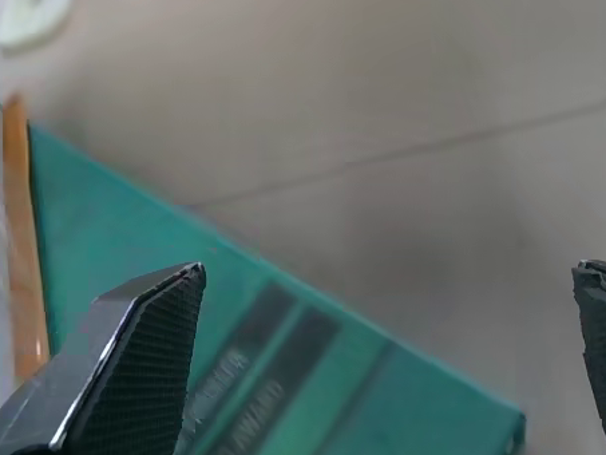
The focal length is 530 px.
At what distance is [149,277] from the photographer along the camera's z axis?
8.5 cm

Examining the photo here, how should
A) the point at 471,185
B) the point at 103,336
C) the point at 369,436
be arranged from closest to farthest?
the point at 103,336, the point at 369,436, the point at 471,185

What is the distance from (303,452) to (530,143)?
0.107 metres

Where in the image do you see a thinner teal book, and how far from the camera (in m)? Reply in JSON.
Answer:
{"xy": [320, 414], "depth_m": 0.113}

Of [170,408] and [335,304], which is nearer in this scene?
[170,408]

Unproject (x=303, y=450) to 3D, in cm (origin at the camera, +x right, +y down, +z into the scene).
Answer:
(0.0, 4.7, 11.1)

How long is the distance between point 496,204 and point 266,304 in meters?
0.071

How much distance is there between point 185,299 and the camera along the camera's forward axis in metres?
0.091

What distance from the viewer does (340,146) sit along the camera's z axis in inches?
7.02

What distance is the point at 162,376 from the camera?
8.1 cm

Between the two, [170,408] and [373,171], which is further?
[373,171]

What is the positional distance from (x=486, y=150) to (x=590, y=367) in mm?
83

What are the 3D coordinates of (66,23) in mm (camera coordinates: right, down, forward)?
(-129, -112, 295)

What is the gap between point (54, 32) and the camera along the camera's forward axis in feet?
0.970

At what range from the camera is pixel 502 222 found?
0.143 meters

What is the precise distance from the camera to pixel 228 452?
11.7 centimetres

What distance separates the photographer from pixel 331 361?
0.117 meters

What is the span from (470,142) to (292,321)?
8.0 cm
